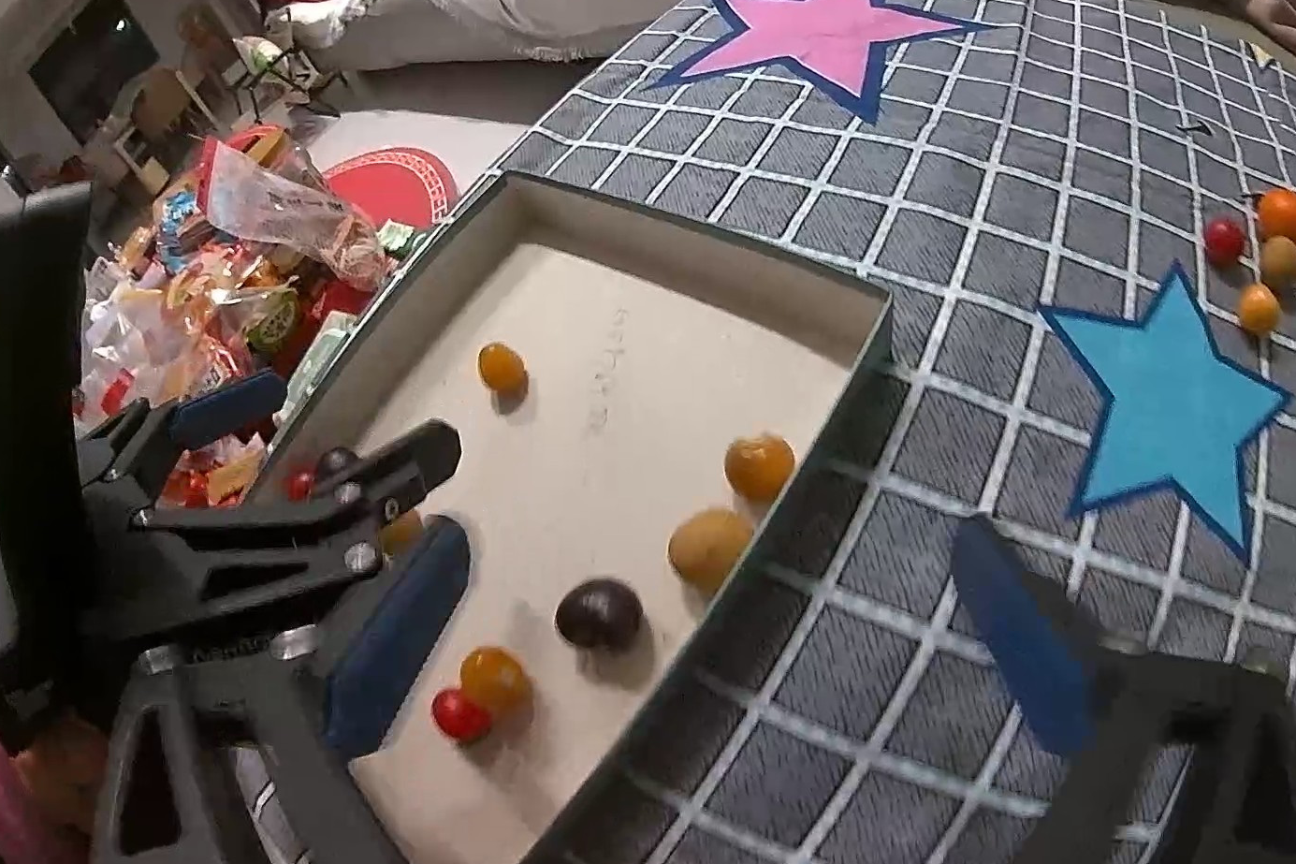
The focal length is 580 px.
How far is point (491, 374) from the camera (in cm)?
23.1
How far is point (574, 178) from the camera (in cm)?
31.5
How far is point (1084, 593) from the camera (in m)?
0.148
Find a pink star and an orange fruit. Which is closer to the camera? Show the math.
Pink star: at (834, 32), depth ≈ 34.9 cm
Orange fruit: at (761, 462), depth ≈ 17.8 cm
Compare the depths: 17.8 < 34.9
Answer: orange fruit
